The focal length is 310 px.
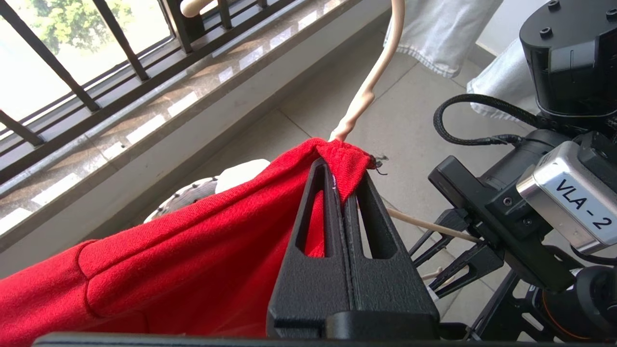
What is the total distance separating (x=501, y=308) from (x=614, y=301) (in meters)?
0.124

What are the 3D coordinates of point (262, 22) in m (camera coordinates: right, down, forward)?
(-0.133, -0.460, 0.929)

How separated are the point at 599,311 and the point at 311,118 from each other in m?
0.923

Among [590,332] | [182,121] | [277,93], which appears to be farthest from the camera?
[277,93]

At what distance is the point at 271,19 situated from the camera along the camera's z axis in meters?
0.940

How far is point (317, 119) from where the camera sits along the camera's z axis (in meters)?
1.141

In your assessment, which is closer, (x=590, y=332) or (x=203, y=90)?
(x=590, y=332)

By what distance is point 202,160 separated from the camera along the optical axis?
103.0 centimetres

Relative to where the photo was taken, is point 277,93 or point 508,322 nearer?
point 508,322

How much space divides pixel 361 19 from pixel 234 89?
608 millimetres

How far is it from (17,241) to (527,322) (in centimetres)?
97.7

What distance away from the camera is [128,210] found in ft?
2.993

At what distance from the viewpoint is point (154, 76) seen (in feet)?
2.511

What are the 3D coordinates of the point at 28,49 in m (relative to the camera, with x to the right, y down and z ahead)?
(-0.517, -0.236, 0.581)

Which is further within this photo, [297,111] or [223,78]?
[297,111]

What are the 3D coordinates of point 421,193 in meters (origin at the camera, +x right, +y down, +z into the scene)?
(0.384, 0.056, 1.050)

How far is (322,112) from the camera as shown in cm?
115.6

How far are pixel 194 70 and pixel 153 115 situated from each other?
168 millimetres

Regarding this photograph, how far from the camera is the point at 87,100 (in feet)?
2.235

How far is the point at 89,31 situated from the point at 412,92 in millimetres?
1035

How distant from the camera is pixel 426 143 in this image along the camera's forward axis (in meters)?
1.136

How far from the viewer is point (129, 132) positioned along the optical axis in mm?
758

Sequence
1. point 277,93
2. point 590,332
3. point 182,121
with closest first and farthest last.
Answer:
1. point 590,332
2. point 182,121
3. point 277,93
